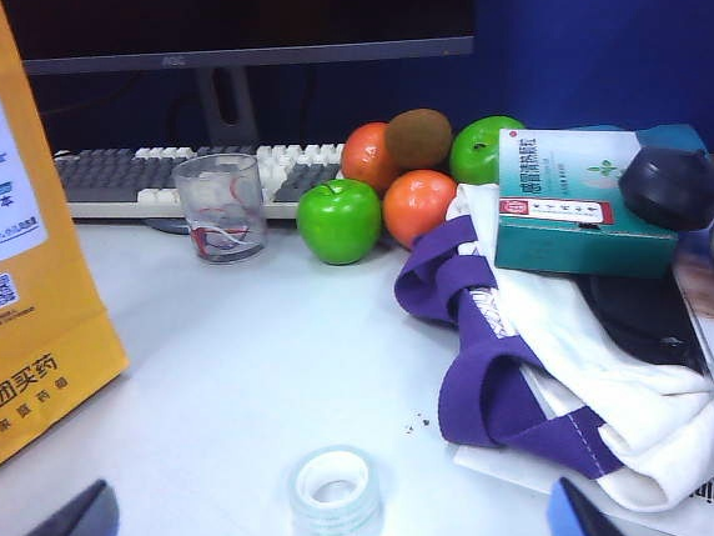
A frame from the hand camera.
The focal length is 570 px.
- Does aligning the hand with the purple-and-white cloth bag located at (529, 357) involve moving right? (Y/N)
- Y.
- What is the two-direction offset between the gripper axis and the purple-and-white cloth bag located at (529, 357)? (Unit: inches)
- Go 3.2 in right and 4.6 in down.
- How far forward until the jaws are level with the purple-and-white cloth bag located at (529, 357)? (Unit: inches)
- The purple-and-white cloth bag located at (529, 357): 6.7 in.
